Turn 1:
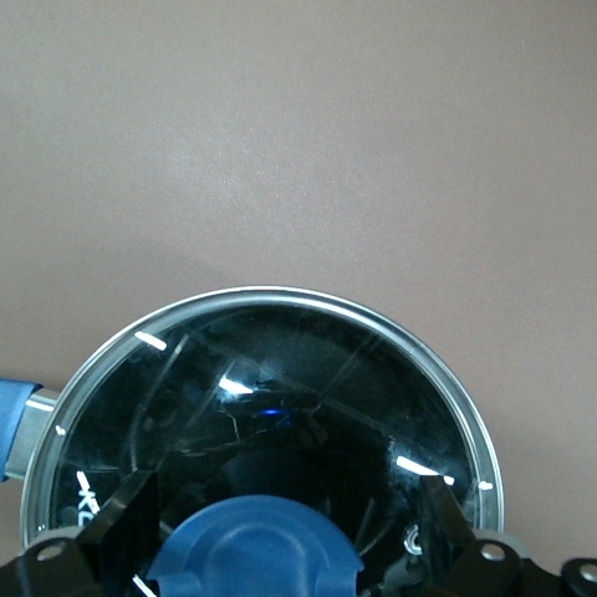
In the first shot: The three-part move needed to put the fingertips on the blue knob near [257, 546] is 0.7 cm left, 0.1 cm down and 3.3 cm back.
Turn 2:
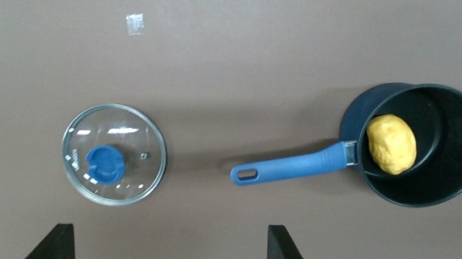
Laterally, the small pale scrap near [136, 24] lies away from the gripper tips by 7.8 cm left.
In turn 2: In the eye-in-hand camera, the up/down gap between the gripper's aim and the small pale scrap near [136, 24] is 15.9 cm up.
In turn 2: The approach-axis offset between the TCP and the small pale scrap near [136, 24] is 35.2 cm.
